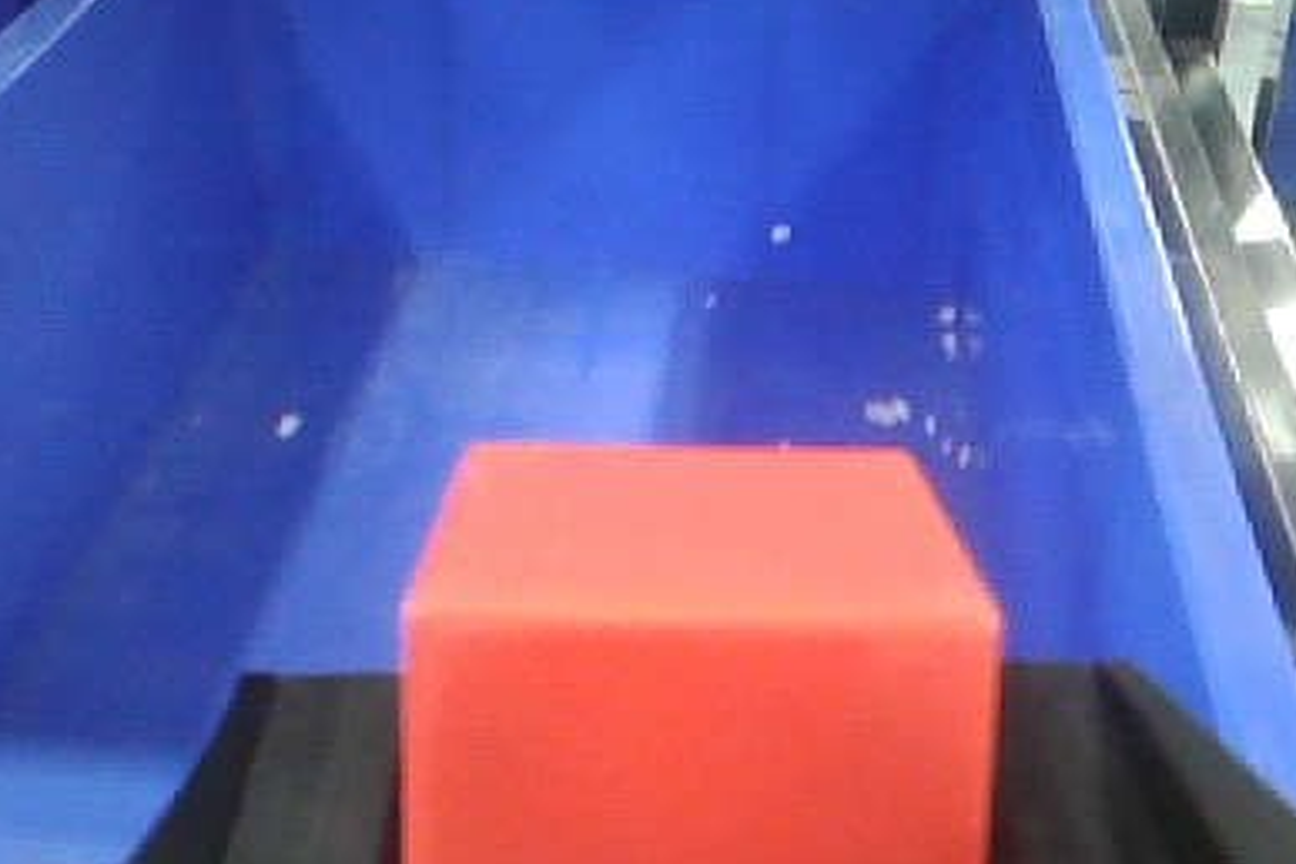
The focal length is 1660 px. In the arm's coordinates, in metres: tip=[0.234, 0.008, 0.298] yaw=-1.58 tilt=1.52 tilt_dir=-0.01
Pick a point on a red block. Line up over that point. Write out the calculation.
Red block: pixel (701, 775)
Where the gripper would land: (686, 746)
Offset right in the image ≈ 0.000 m
Offset up in the image ≈ -0.023 m
Image right, in the arm's axes = (cos(yaw), sin(yaw)) = (cos(-1.58), sin(-1.58)) = (-0.009, -1.000)
Image up, in the arm's axes = (-sin(yaw), cos(yaw)) = (1.000, -0.009)
Move = offset right × image right + offset up × image up = 0.000 × (-0.009, -1.000) + (-0.023) × (1.000, -0.009) = (-0.023, 0.000) m
Goal = tip + move = (0.234, 0.008) + (-0.023, 0.000) = (0.211, 0.008) m
Length of the move = √((-0.023)² + 0.000²) = 0.023 m
Already lined up (within 0.02 m)? 0.023 ≥ 0.02, so no
